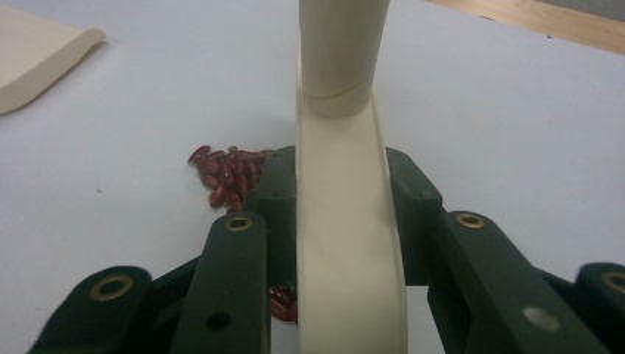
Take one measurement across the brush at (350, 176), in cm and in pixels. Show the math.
Actual size ≈ 2.4 cm
Edges: (296, 179), (387, 175)
Apparent size = √((387 − 296)² + (179 − 175)²) = 91 px
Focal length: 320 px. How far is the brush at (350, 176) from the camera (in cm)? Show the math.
Distance = focal length × actual size / apparent size = 320 × 2.4 / 91 = 8.4 cm
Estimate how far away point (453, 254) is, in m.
0.066
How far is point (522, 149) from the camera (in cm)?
21.1
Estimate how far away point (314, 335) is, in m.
0.069
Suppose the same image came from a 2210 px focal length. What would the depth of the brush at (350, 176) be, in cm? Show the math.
Distance = focal length × actual size / apparent size = 2210 × 2.4 / 91 = 58.3 cm
